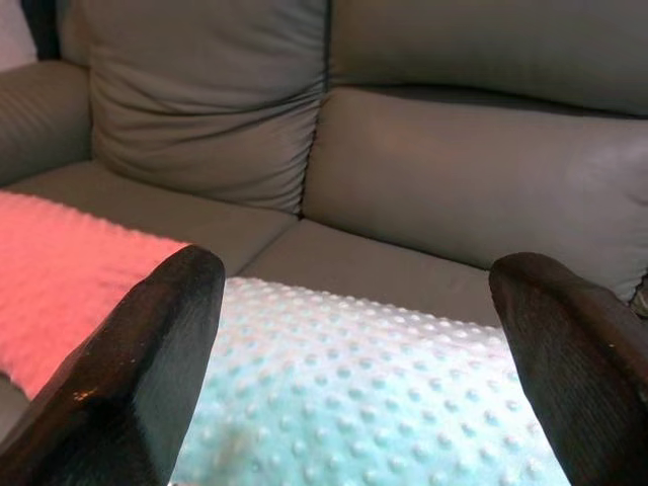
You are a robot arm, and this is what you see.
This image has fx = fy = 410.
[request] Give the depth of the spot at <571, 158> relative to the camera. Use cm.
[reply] About 61.2 cm from the camera.
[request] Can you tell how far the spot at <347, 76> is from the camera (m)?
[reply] I'd say 0.787 m.
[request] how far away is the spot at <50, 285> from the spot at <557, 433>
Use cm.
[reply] Approximately 53.3 cm.
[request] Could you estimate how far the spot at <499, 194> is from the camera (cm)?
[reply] I'd say 64.3 cm.
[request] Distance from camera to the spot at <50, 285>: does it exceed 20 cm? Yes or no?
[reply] yes
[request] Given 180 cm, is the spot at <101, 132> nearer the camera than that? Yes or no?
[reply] yes
